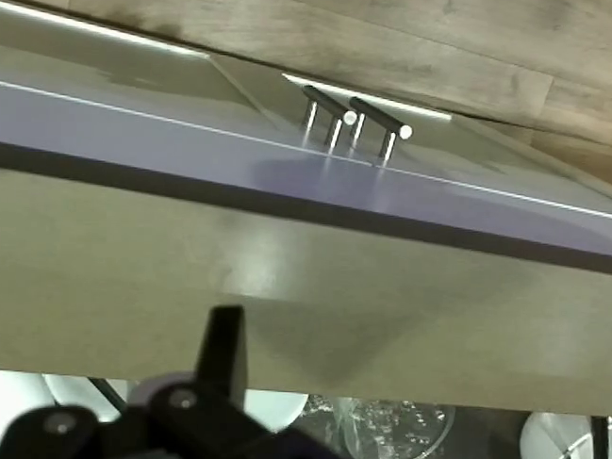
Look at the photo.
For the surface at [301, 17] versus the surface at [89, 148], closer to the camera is the surface at [89, 148].
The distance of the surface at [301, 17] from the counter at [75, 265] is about ninety-eight centimetres.
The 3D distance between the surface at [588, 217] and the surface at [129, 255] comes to forty-one centimetres.
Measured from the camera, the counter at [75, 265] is thirty centimetres away.
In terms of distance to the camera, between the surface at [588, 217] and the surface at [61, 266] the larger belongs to the surface at [588, 217].
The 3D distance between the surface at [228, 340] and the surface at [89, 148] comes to twenty-two centimetres.
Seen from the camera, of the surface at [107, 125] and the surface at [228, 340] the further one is the surface at [107, 125].
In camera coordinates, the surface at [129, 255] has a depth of thirty centimetres.
